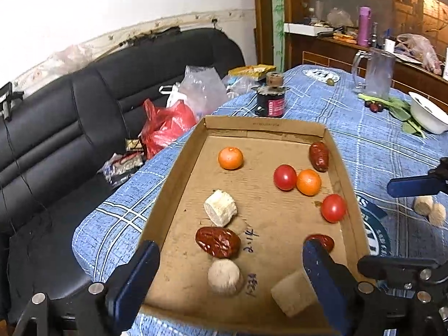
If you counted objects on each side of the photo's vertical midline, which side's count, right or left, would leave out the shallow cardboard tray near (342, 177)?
Left.

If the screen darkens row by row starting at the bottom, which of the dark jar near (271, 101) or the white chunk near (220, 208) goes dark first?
The white chunk.

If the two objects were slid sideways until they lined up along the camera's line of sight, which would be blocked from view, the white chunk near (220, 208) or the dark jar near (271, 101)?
The dark jar.

